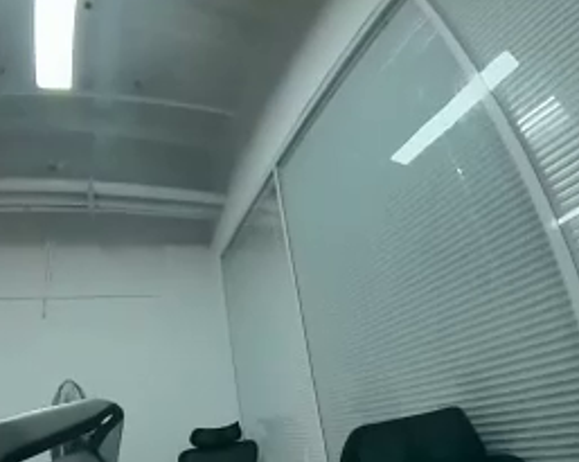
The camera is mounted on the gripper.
Question: Depth reading at the surface at (330, 316)?
a. 204 cm
b. 128 cm
c. 80 cm
Answer: b

Question: Roughly how far is the black chair at (431, 460) from the surface at (244, 131) in the actual scene?
a. 463 cm
b. 220 cm
Answer: b

Question: Report the depth difference of the surface at (165, 375) with respect to the black chair at (431, 460).
a. 86 cm
b. 155 cm
Answer: b

Question: How far does the surface at (341, 359) sit from the surface at (275, 305)?
a. 25 cm
b. 93 cm
c. 39 cm
d. 60 cm
Answer: d

Question: Would you say the surface at (275, 305) sits under 400 cm away from the camera?
a. Yes
b. No
Answer: a

Question: Let me know whether the surface at (244, 131) is farther from the camera than 100 cm.
a. Yes
b. No
Answer: a

